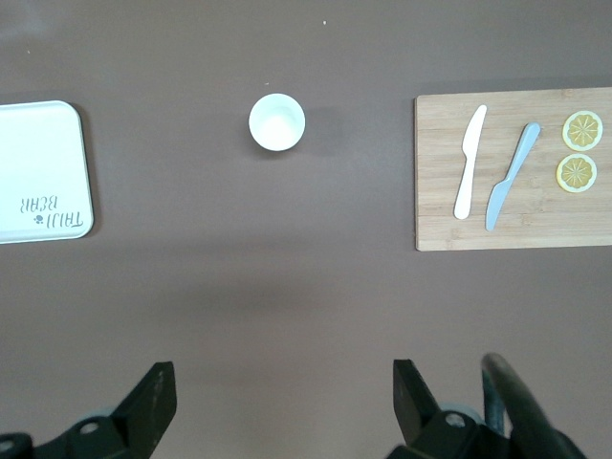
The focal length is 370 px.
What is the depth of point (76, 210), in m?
0.60
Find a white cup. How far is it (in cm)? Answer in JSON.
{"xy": [277, 120], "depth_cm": 57.5}
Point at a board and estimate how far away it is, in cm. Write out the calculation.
Pixel: (540, 215)
Edges: (511, 92), (516, 248)
Size in the image = √((516 − 511)² + (248 − 92)²) = 156 px
Real size ≈ 23.7 cm
Distance = focal length × real size / size in the image = 370 × 23.7 / 156 = 56.2 cm
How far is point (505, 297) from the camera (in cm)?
59.4
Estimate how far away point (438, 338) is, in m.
0.60
